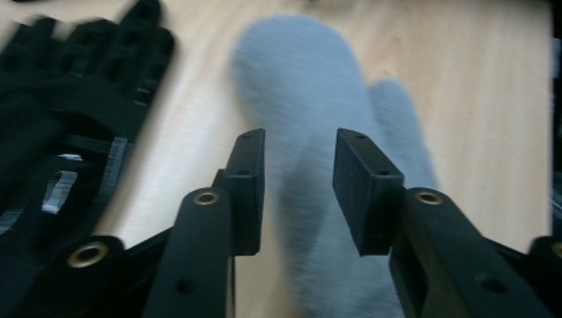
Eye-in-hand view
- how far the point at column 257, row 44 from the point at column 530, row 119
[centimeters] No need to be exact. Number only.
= 20
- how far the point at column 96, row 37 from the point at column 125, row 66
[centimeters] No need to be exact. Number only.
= 3
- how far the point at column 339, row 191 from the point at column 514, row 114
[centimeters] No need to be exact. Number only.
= 18
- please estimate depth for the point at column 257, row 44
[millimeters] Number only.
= 179
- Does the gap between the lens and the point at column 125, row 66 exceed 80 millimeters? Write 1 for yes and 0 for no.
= 1
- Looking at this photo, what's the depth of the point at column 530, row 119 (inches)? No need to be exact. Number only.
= 8
